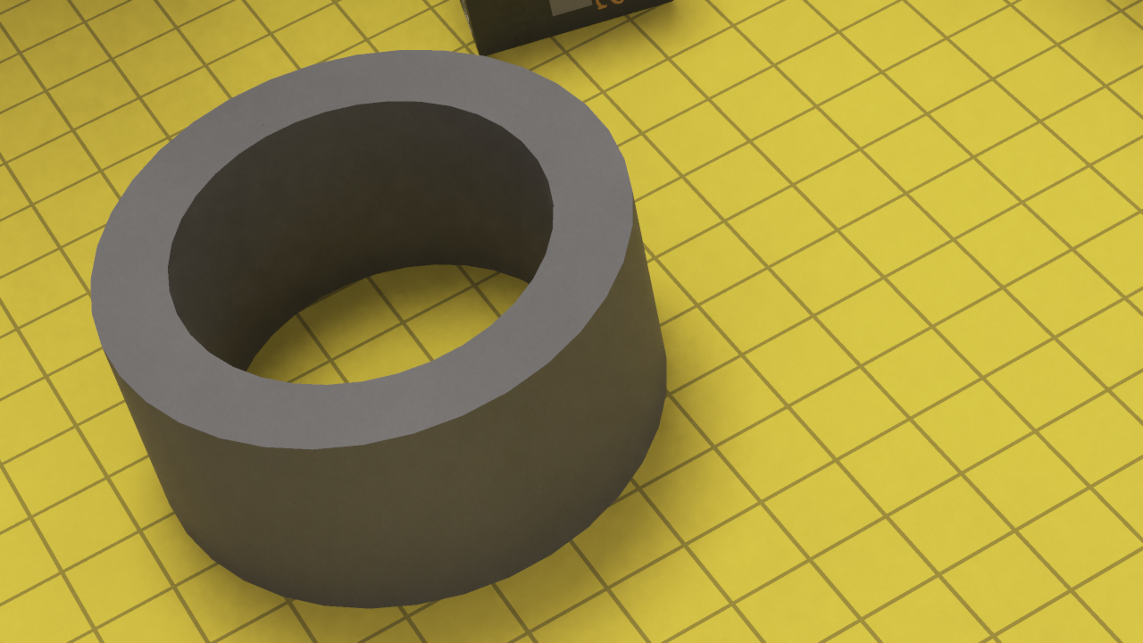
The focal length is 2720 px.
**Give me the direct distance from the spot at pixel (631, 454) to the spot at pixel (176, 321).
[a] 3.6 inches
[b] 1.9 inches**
[a] 3.6 inches

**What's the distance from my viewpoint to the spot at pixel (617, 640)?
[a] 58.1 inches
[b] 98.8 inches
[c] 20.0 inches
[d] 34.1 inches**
[c] 20.0 inches

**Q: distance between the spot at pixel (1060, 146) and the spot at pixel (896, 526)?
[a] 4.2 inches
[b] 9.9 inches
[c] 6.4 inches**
[a] 4.2 inches

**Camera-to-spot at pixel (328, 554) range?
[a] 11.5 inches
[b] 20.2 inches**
[b] 20.2 inches

